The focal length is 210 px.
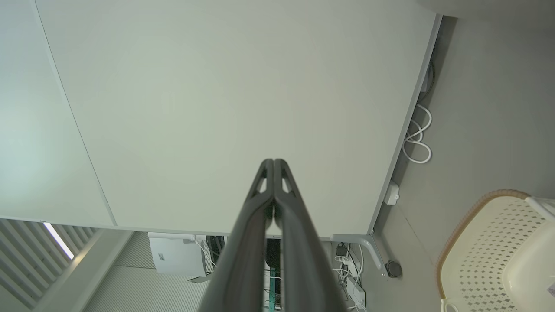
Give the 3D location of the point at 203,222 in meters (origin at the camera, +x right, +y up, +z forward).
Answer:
(-0.330, -0.306, 0.957)

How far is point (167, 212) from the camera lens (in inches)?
36.70

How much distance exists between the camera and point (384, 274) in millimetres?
831

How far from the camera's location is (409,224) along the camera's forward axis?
0.789 metres

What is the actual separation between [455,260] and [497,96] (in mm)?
391

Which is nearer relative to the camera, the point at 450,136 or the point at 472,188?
the point at 472,188

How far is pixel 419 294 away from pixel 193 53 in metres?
1.088

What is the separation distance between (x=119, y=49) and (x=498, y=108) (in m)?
1.016

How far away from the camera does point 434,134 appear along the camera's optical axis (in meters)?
0.679

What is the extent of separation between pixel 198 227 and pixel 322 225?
565 millimetres

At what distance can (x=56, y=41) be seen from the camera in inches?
23.34

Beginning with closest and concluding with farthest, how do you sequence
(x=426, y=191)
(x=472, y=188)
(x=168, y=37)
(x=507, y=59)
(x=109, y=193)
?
(x=507, y=59) < (x=472, y=188) < (x=168, y=37) < (x=426, y=191) < (x=109, y=193)

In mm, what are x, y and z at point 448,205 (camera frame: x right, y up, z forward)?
(513, -152, 611)

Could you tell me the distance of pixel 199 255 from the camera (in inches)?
48.17

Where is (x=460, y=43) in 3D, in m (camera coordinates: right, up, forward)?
(0.525, 0.315, 0.574)

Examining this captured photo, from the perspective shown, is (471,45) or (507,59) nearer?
(507,59)

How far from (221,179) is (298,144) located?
0.333 metres

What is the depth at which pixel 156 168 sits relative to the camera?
0.818 metres

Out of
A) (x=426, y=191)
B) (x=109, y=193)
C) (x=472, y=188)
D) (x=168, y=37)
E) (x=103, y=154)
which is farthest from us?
(x=109, y=193)

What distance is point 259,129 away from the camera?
2.418 feet

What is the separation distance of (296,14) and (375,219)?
33.70 inches

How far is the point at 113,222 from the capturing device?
3.167 feet

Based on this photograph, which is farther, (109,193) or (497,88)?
(109,193)
